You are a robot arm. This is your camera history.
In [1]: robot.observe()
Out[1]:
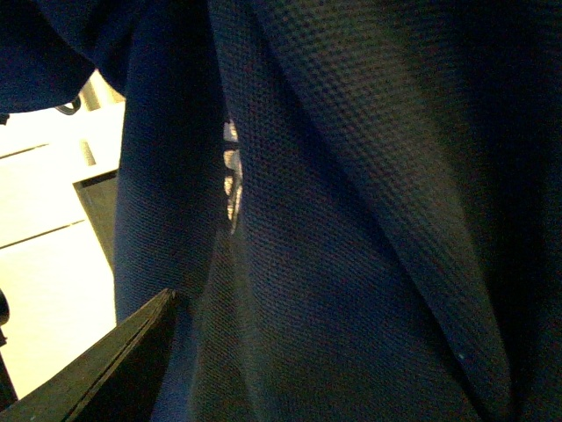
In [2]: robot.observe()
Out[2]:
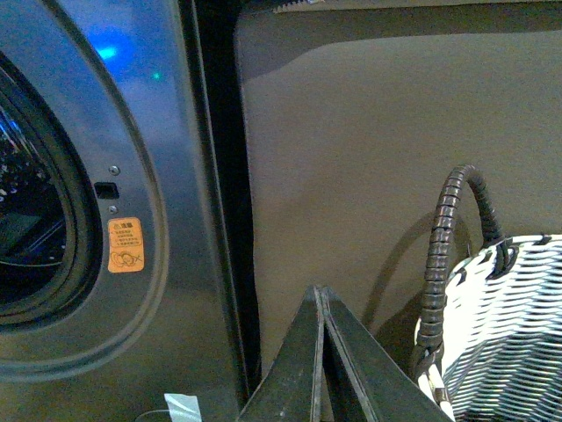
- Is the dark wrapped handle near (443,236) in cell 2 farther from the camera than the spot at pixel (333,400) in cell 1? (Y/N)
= Y
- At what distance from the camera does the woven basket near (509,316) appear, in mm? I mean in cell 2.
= 316
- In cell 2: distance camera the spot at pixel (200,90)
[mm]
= 262
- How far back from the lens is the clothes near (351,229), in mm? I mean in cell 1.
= 68
